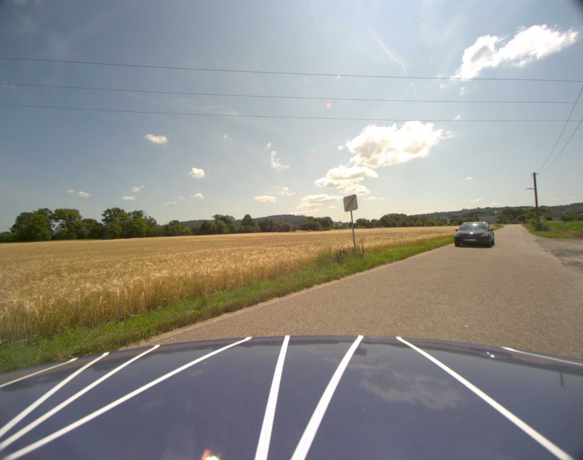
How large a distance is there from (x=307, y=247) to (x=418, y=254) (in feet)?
19.2

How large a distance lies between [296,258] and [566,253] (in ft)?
45.4

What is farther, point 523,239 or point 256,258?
point 523,239

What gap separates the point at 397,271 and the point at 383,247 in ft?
16.5

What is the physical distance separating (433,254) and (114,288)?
13.9 m

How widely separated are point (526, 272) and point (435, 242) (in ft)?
31.9

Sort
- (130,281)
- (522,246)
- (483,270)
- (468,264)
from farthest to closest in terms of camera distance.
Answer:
(522,246) → (468,264) → (483,270) → (130,281)

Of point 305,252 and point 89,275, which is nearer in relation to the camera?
point 89,275

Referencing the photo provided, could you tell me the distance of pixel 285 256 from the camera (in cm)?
919

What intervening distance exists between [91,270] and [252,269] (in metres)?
5.17

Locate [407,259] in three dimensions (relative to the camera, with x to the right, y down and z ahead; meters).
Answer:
(5.28, 1.33, 10.01)

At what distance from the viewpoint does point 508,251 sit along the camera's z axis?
12.4 m

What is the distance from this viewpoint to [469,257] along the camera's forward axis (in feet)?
34.2

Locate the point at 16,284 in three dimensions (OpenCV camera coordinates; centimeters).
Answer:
(-669, 132, 515)

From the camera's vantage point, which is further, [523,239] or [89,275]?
[523,239]

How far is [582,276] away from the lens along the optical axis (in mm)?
6752

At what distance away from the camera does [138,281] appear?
5367 millimetres

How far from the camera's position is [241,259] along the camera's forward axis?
8390 mm

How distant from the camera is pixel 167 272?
6.40 meters

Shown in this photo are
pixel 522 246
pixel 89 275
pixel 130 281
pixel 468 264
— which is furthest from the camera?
pixel 522 246

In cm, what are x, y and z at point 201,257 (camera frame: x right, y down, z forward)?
(-381, 114, 909)

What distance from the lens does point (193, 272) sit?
6486 mm

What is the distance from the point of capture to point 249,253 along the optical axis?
9827 mm
